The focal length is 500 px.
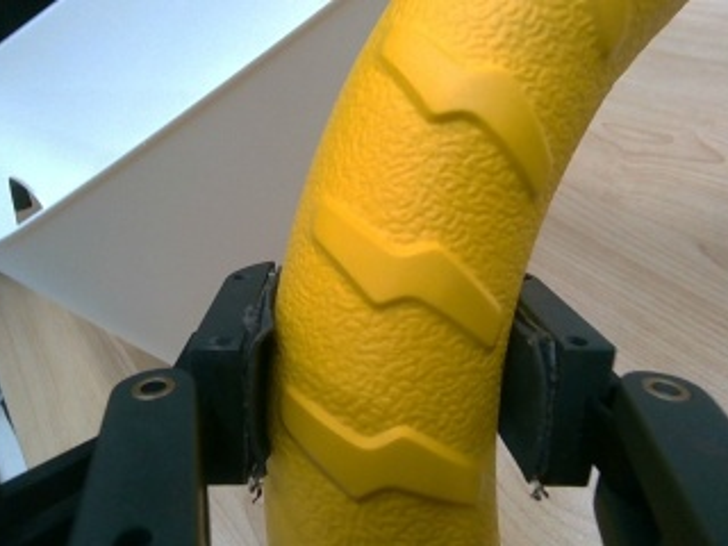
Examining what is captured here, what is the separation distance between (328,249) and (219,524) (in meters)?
0.224

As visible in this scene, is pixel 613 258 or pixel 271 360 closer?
pixel 271 360

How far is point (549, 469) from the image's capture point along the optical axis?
0.070 m

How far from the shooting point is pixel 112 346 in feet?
1.065

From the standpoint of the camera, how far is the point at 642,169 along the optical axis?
264 millimetres

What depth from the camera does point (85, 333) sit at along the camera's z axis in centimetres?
34.1

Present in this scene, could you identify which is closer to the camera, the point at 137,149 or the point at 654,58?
the point at 137,149

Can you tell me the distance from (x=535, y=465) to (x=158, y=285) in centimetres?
18.1

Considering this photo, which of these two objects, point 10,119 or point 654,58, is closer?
point 10,119

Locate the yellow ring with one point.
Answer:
(401, 296)

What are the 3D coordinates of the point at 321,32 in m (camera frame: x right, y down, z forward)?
(-0.015, -0.084, 0.171)

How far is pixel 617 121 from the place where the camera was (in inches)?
11.20

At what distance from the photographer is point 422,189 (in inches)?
2.39

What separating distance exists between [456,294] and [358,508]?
0.031 metres

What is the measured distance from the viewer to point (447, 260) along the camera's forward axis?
0.062 meters

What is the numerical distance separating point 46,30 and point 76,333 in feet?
0.650

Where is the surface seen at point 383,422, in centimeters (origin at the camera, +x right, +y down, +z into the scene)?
(0.2, 1.9, 6.4)

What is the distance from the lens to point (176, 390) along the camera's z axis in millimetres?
62
